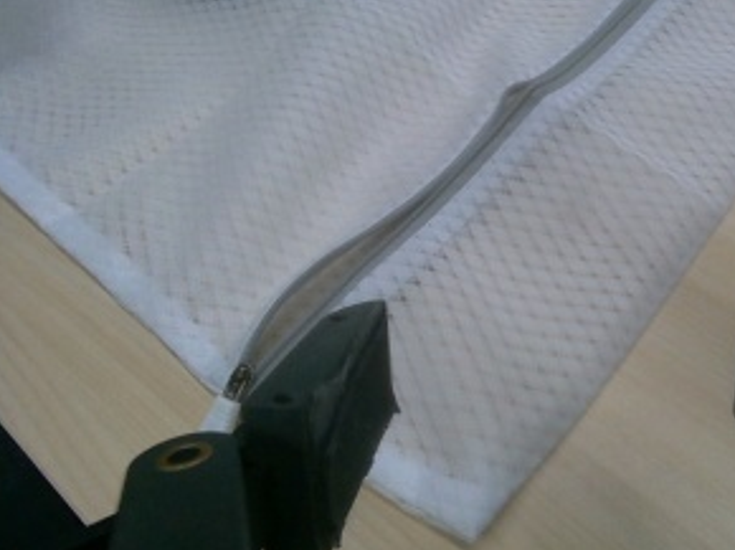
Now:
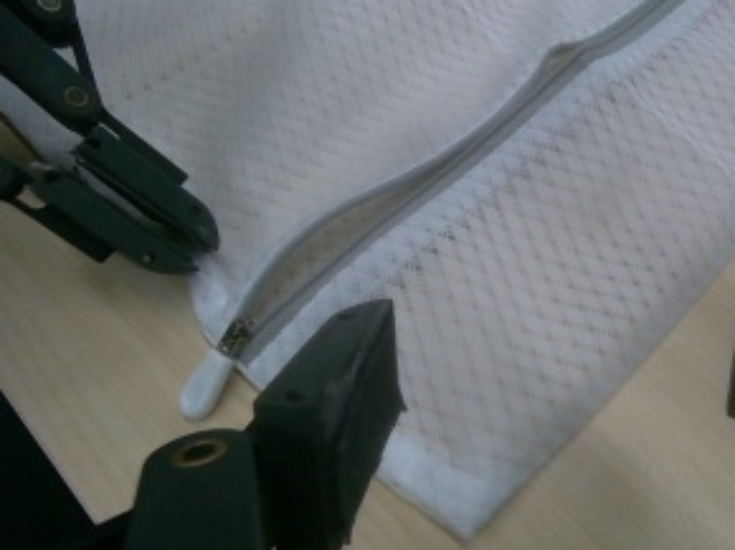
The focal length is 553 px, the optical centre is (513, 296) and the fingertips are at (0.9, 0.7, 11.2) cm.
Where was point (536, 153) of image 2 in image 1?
[501, 184]
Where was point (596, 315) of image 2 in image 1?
[572, 325]
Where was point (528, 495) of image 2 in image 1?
[525, 497]
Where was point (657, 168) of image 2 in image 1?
[615, 185]
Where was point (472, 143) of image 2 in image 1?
[443, 182]
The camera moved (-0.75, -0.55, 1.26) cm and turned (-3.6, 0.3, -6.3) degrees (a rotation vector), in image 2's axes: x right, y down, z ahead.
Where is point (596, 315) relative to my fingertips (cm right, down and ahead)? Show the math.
Same point in image 1: (572, 325)
Lens distortion: small
Without the rotation = (572, 325) rotated by (3.6, -0.3, 6.3) degrees = (567, 296)
Disparity in x = 567 − 596 = -29 px
Pixels from centre = 567 − 513 = 54 px
Depth = (focal length × move right − pixels from centre × move ahead) / disparity = (553 × (-0.75) − 54 × 1.26) / (-29) = (-414.75 − 68.04) / (-29) = -482.79 / (-29) = 16.6 cm
Right of the camera = (x − centre x) × depth / focal length = (596 − 513) × 16.6 / 553 = 2.5 cm
Down from the camera = (y − centre y) × depth / focal length = (315 − 296) × 16.6 / 553 = 0.6 cm
Offset = (right, down, depth) − fingertips = (2.5, 0.6, 16.6) − (0.9, 0.7, 11.2) = (1.6, -0.1, 5.4) cm
Would the fingertips close on that exact spot? no
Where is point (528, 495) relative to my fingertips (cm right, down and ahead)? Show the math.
Same point in image 1: (525, 497)
Lens distortion: small
Without the rotation = (525, 497) rotated by (3.6, -0.3, 6.3) degrees = (502, 459)
Disparity in y = 459 − 495 = -36 px
Pixels from centre = 459 − 296 = 163 px
Depth = (focal length × move down − pixels from centre × move ahead) / disparity = (553 × (-0.55) − 163 × 1.26) / (-36) = (-304.15 − 205.38) / (-36) = -509.53 / (-36) = 14.2 cm
Right of the camera = (x − centre x) × depth / focal length = (528 − 513) × 14.2 / 553 = 0.4 cm
Down from the camera = (y − centre y) × depth / focal length = (495 − 296) × 14.2 / 553 = 5.1 cm
Offset = (right, down, depth) − fingertips = (0.4, 5.1, 14.2) − (0.9, 0.7, 11.2) = (-0.5, 4.4, 3.0) cm
Would the fingertips close on that exact spot? no
